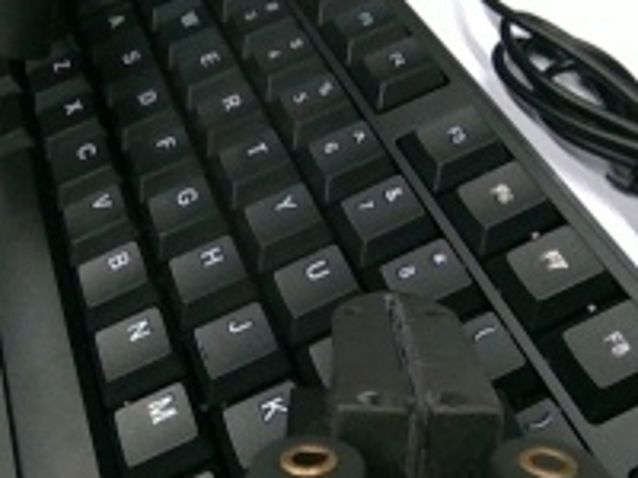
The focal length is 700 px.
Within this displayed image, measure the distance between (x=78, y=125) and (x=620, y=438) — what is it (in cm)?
14.6

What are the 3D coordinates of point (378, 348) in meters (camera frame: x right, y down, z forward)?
(0.007, 0.013, 0.081)

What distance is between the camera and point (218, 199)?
0.162 m

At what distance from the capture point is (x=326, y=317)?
13.3 cm

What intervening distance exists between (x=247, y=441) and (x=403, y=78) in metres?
0.092

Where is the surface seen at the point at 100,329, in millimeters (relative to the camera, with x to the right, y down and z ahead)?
(-45, 19, 142)

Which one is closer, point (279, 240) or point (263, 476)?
point (263, 476)

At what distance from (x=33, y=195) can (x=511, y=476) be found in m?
0.141

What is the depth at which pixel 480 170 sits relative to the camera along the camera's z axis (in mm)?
149

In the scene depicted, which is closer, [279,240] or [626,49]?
[279,240]

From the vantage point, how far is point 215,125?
17.0cm

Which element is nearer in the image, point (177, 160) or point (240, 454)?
point (240, 454)

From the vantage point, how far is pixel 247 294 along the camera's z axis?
0.455 ft

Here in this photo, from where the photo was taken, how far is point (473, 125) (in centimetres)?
15.2

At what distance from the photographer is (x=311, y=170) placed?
0.159 metres

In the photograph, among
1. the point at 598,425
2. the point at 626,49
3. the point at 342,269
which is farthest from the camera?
the point at 626,49

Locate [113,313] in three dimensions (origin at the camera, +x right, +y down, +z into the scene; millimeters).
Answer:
(-43, 16, 143)

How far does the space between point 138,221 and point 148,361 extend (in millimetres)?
41

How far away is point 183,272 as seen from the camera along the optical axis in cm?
14.5

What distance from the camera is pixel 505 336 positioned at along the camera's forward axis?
0.122m

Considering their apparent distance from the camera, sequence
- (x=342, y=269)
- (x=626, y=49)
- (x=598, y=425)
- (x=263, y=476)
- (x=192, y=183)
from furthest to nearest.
(x=626, y=49), (x=192, y=183), (x=342, y=269), (x=598, y=425), (x=263, y=476)

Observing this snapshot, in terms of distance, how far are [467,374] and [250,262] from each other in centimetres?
8.2
